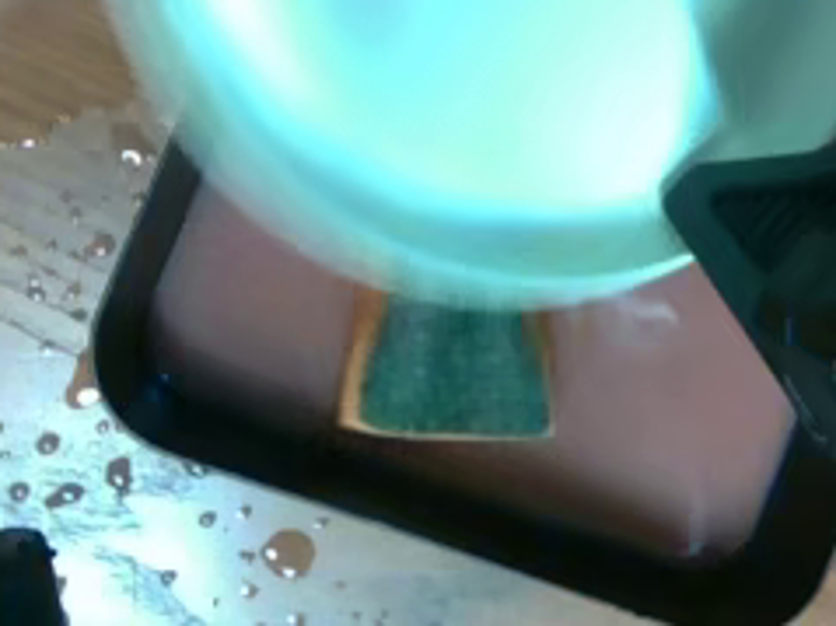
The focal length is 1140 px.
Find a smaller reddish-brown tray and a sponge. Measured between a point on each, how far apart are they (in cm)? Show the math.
Smaller reddish-brown tray: pixel (624, 421), depth ≈ 31.2 cm
Sponge: pixel (449, 368), depth ≈ 28.8 cm
Offset in the image plane ≈ 5.0 cm
Depth offset = 31.2 - 28.8 = 2.4 cm
Straight-line distance = sqrt(offset in the image plane^2 + depth offset^2) = sqrt(5.0^2 + 2.4^2) = 5.5 cm
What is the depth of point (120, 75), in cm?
28.7
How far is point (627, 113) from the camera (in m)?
0.28
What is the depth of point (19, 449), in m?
0.29
